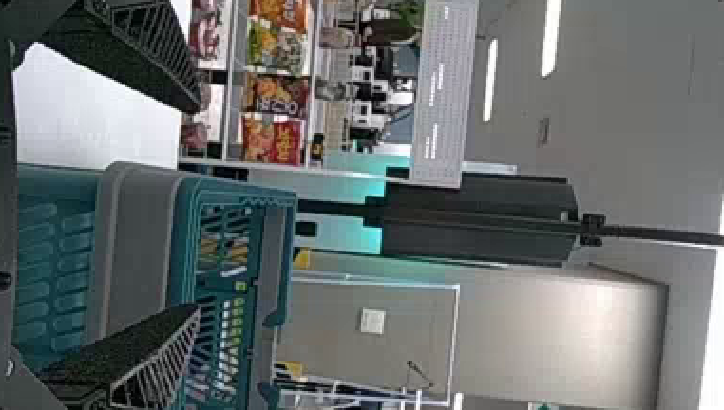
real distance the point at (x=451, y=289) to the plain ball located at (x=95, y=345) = not found
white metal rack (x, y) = (x=447, y=86)
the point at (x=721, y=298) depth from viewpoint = 6 feet
